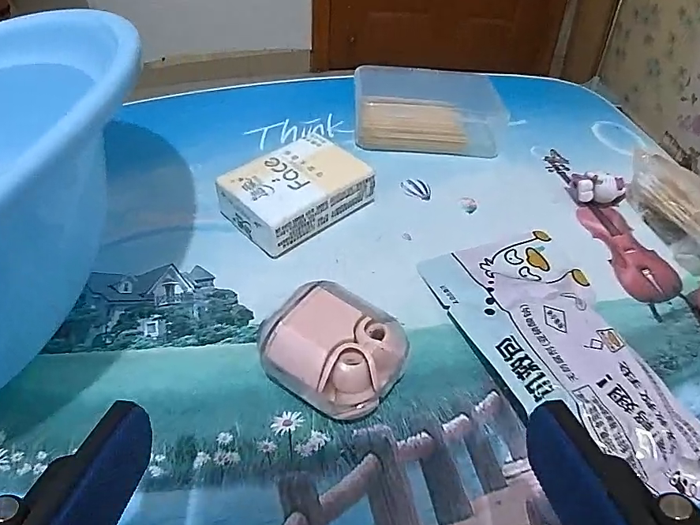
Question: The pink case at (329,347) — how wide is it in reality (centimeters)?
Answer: 4.5 centimeters

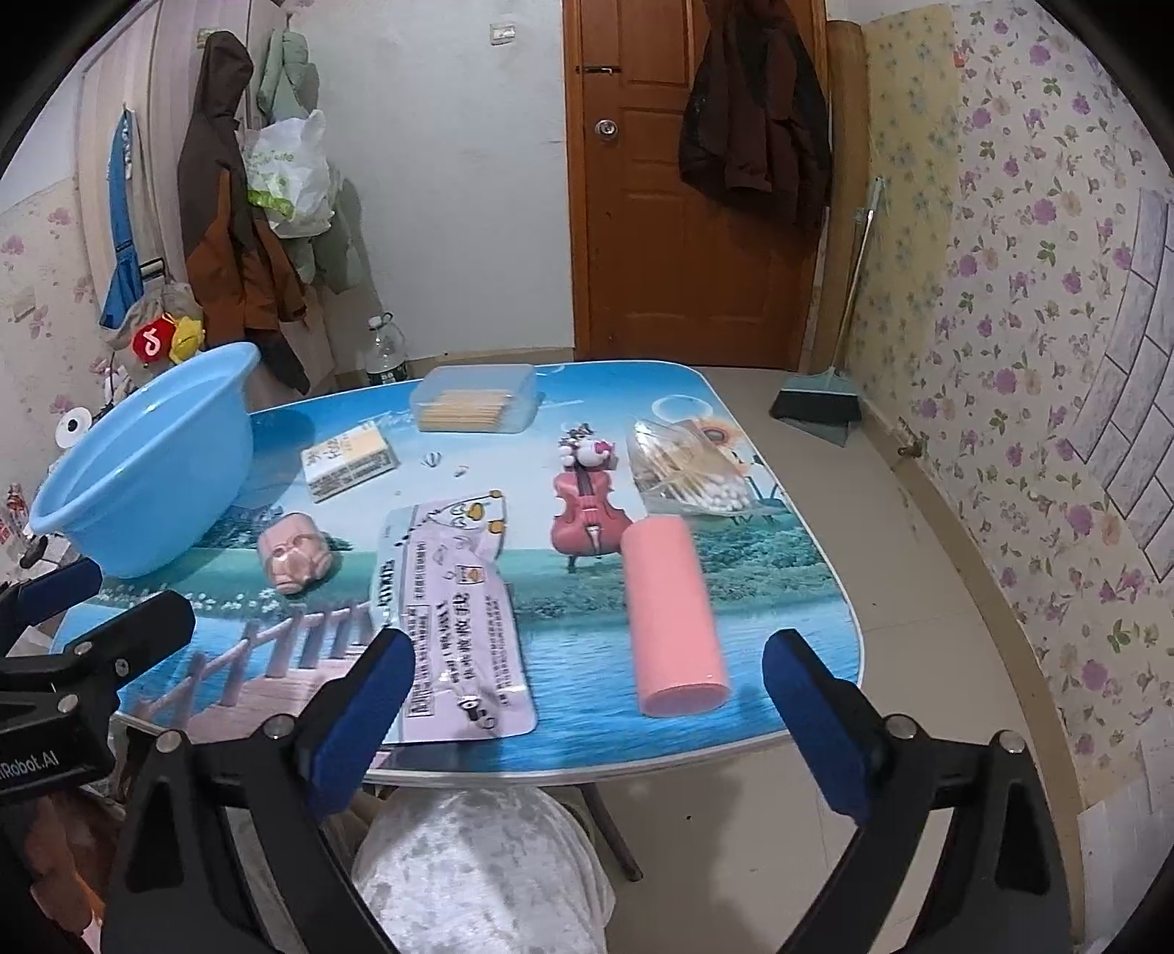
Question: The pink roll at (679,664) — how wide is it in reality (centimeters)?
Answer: 3.3 centimeters

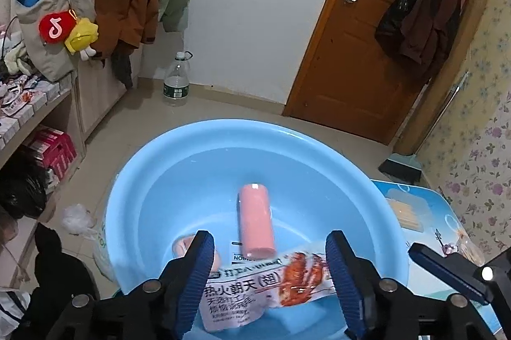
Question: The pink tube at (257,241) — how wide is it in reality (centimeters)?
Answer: 3.4 centimeters

